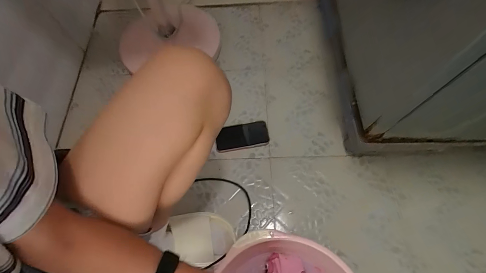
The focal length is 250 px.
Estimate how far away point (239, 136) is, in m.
0.683
